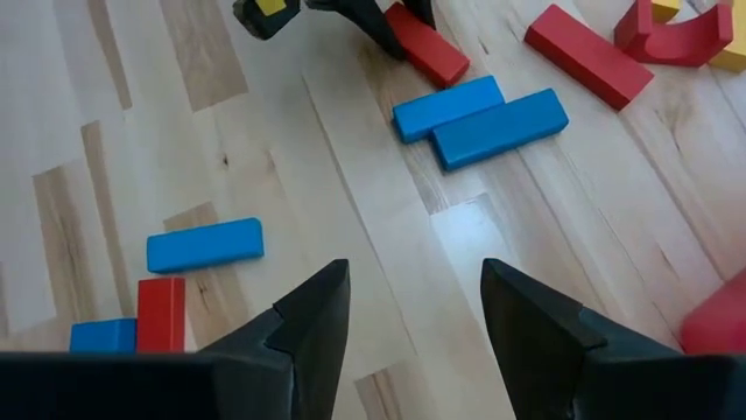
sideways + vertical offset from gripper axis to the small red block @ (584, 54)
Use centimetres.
The alignment correction needed for the small red block @ (584, 54) in the gripper's own frame is 13.6 cm right and 6.6 cm up.
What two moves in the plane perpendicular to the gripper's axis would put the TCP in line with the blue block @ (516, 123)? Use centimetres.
To line the gripper up with the blue block @ (516, 123) in its own frame, it should move 8.3 cm right and 2.1 cm up.
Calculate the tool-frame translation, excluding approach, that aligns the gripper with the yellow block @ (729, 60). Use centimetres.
The alignment correction needed for the yellow block @ (729, 60) in the tool frame is 23.6 cm right and 6.2 cm up.
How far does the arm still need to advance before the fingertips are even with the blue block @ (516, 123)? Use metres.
About 0.168 m, forward only.
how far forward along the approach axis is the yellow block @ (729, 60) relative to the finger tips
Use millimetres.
192 mm.
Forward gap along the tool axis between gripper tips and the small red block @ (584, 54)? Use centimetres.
19.6 cm ahead.
